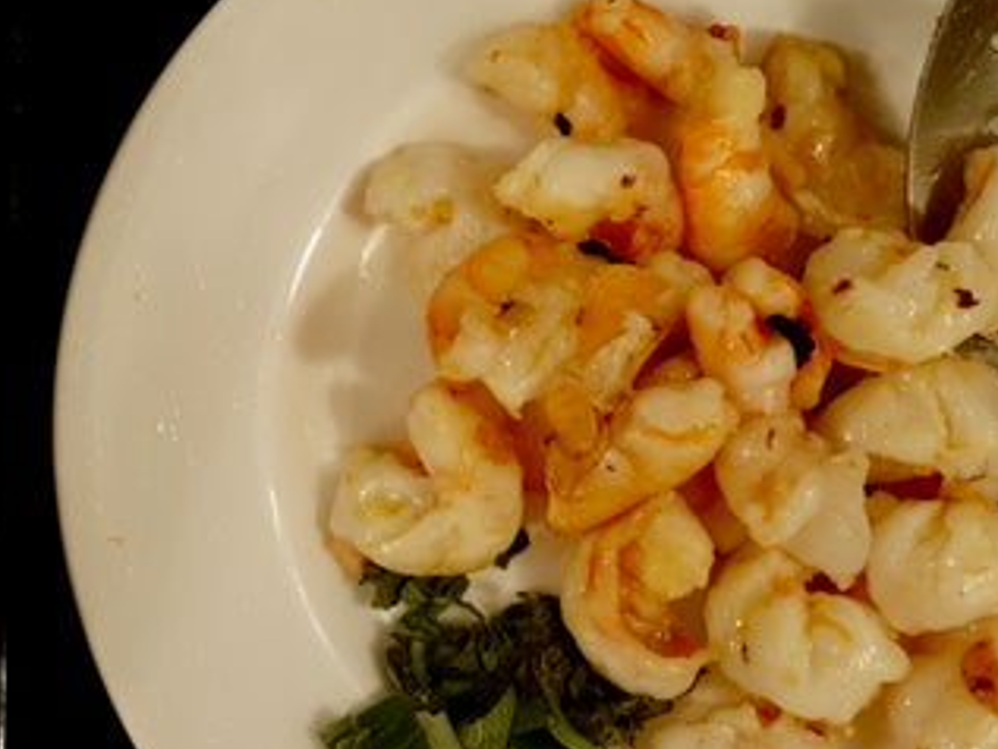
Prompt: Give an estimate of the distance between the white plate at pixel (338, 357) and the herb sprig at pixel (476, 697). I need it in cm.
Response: 7

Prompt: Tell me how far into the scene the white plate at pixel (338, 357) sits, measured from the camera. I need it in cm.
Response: 41

